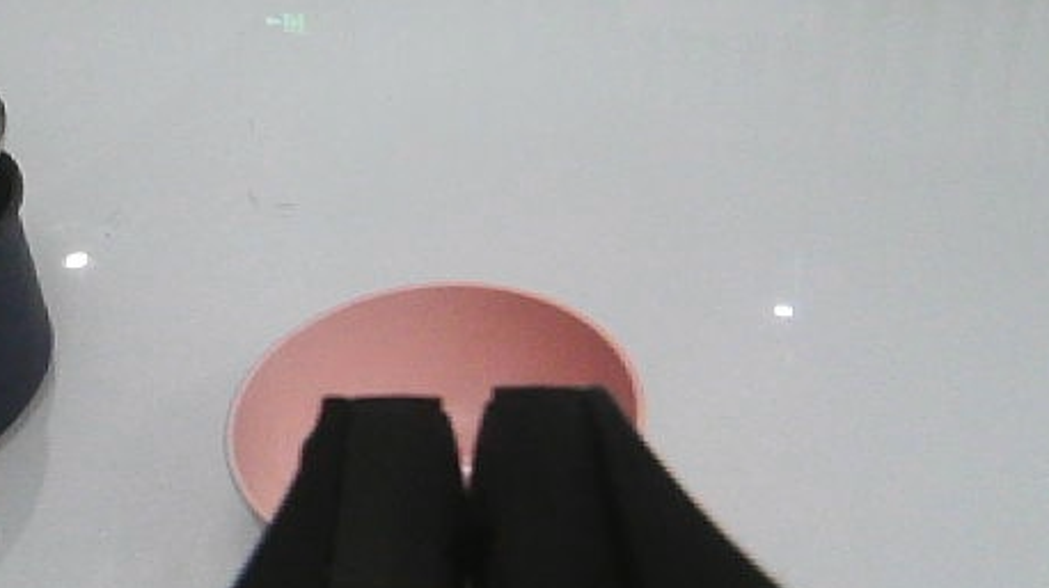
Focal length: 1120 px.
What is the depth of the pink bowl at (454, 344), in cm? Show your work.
True size ≈ 13.7 cm
Edges: (226, 428), (610, 339)
Apparent size = √((610 − 226)² + (428 − 339)²) = 394 px
Distance = focal length × true size ÷ apparent size = 1120 × 13.7 ÷ 394 = 38.9 cm
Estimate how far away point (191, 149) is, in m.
0.673
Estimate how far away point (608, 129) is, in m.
0.655
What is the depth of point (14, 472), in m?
0.443
